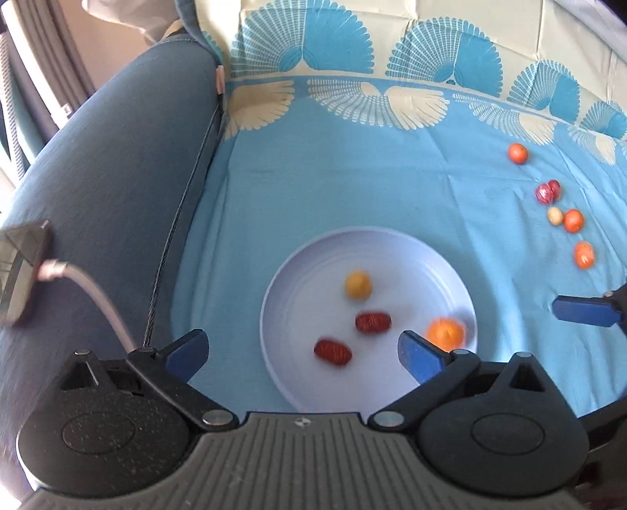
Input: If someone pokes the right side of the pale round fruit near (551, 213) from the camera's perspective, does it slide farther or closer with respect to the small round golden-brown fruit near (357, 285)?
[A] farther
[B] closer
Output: B
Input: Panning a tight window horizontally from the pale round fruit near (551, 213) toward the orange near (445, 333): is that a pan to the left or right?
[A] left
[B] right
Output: A
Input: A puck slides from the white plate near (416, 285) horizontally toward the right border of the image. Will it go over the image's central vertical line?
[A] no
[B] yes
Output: A
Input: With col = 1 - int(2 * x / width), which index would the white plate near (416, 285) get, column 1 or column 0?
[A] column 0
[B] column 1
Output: A
